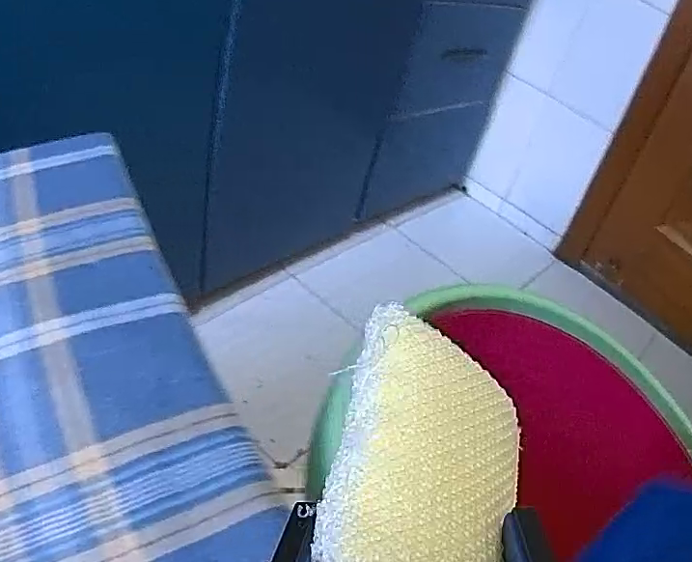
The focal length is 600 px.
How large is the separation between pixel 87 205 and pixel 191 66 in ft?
1.49

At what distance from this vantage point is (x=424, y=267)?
1240 mm

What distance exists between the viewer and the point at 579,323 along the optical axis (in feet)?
1.13

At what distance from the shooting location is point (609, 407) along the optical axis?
1.157ft

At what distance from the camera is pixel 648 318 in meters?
1.26

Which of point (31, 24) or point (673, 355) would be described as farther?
point (673, 355)

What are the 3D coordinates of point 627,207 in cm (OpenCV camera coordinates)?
(61.4, -17.9, 120.8)

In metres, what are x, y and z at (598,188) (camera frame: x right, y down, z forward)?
(0.556, -0.219, 1.238)

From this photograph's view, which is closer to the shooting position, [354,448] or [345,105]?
[354,448]

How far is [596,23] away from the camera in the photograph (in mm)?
1105

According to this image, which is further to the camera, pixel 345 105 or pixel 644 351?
pixel 644 351

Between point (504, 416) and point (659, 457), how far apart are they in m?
0.27

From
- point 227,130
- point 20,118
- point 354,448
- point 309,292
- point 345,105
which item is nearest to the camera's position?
point 354,448

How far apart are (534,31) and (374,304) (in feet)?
2.33

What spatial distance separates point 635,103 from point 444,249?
0.53 metres

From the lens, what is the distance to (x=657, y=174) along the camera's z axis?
1.13 metres

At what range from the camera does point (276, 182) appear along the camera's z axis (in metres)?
0.97

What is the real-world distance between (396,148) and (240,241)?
37.5 centimetres

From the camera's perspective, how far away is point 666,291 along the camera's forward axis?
121.0 centimetres

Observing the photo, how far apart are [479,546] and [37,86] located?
632 millimetres

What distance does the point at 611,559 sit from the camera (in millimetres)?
199

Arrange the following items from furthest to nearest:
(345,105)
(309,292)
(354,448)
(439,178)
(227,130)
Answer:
(439,178) → (309,292) → (345,105) → (227,130) → (354,448)

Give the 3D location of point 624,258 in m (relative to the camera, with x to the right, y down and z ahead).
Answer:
(0.633, -0.066, 1.259)
